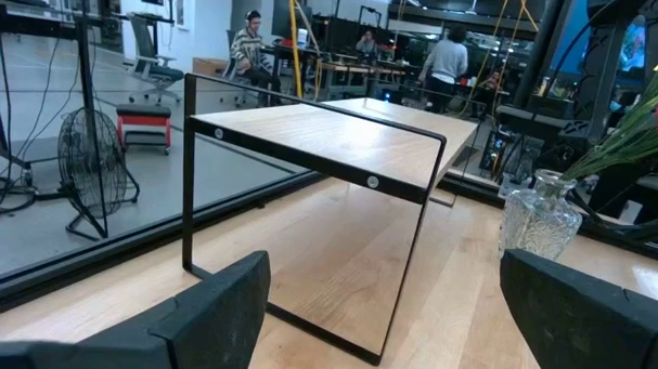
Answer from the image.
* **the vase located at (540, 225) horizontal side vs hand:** Right.
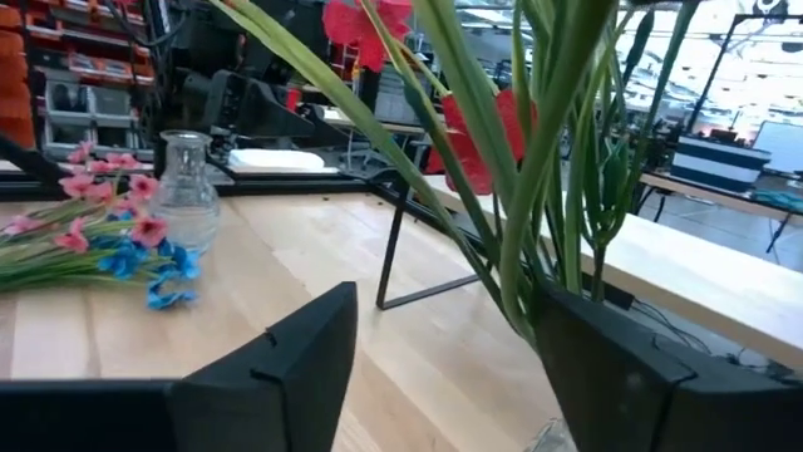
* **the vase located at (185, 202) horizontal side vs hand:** Left.
